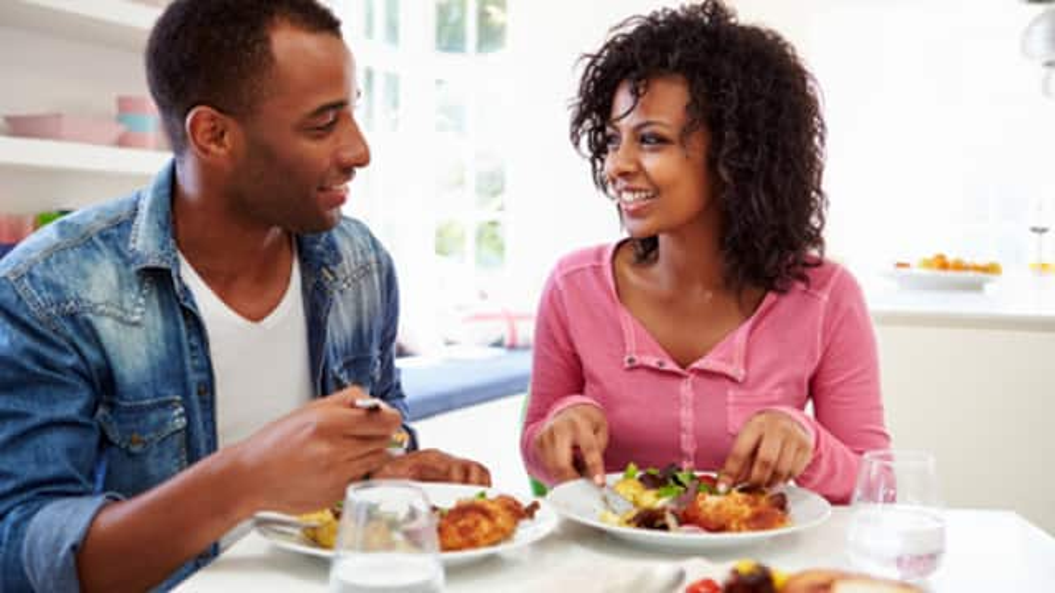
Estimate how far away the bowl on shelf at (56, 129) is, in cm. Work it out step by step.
Opposite edges: (3, 122), (122, 132)
Real size ~ 29.0 cm
Apparent size = sqrt((122 - 3)**2 + (132 - 122)**2) = 119 px
Focal length ~ 1130 px
Depth = focal length * real size / apparent size = 1130 * 29.0 / 119 = 275.4 cm
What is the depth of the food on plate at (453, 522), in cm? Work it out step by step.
Opposite edges: (304, 536), (538, 509)
Real size ~ 24.3 cm
Apparent size = sqrt((538 - 304)**2 + (536 - 509)**2) = 236 px
Depth = focal length * real size / apparent size = 1130 * 24.3 / 236 = 116.4 cm
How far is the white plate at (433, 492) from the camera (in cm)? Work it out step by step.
Opposite edges: (255, 526), (539, 540)
Real size ~ 29.8 cm
Apparent size = sqrt((539 - 255)**2 + (540 - 526)**2) = 284 px
Depth = focal length * real size / apparent size = 1130 * 29.8 / 284 = 118.6 cm
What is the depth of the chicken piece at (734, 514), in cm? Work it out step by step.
Opposite edges: (679, 514), (788, 514)
Real size ~ 11.9 cm
Apparent size = 788 - 679 = 109 px
Depth = focal length * real size / apparent size = 1130 * 11.9 / 109 = 123.4 cm
